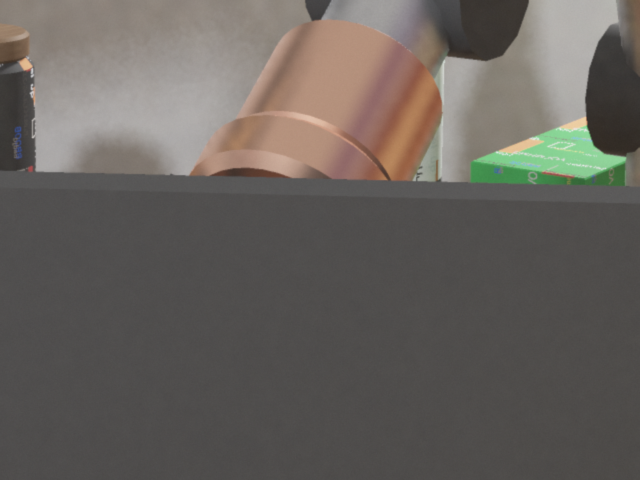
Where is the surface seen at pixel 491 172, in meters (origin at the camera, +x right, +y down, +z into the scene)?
(0.095, -0.037, 1.424)

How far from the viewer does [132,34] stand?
1.785m

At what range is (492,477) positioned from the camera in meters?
0.752

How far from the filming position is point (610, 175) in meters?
1.419

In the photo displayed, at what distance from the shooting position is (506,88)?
70.06 inches

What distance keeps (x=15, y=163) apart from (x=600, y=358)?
81.3cm

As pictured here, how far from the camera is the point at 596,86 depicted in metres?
1.281

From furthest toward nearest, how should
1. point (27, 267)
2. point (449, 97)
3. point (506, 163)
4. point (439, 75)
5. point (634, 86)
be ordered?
point (449, 97), point (439, 75), point (506, 163), point (634, 86), point (27, 267)

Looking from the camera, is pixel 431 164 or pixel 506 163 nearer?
pixel 506 163

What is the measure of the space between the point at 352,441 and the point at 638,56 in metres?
0.552

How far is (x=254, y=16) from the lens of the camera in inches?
69.96

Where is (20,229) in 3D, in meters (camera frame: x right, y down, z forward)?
(-0.086, -0.003, 0.741)

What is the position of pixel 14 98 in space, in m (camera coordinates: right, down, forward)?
(-0.177, -0.082, 1.497)

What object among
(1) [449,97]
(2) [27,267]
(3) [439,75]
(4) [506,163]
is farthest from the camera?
(1) [449,97]

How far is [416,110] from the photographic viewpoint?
1.007m

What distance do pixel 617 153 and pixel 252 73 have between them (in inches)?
20.70

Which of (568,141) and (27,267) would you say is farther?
(568,141)

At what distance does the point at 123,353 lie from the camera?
74.9 centimetres

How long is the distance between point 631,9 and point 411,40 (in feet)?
0.817

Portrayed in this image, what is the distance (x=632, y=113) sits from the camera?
127.4 centimetres

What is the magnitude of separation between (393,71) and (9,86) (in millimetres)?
532

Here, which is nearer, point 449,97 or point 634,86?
point 634,86
